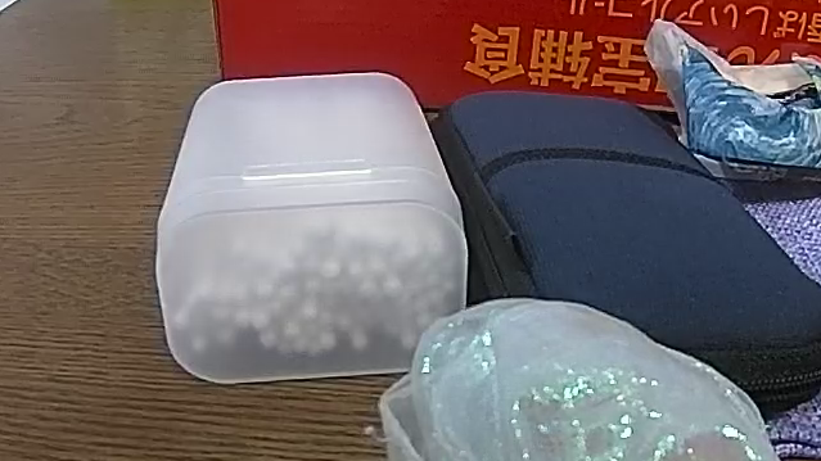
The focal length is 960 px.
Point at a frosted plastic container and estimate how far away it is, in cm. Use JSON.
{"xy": [308, 230], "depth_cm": 18.8}
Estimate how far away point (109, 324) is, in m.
0.226
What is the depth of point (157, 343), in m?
0.220
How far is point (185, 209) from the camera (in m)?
0.188
